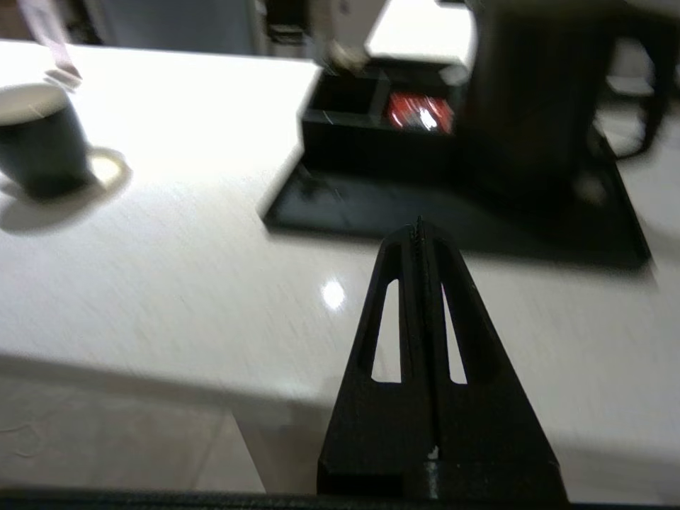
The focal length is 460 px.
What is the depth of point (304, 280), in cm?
37.8
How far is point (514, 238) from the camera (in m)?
0.42
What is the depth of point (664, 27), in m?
0.32
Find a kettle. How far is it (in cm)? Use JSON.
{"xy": [540, 91], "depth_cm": 36.6}
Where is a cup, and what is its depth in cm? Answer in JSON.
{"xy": [26, 139], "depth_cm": 41.1}
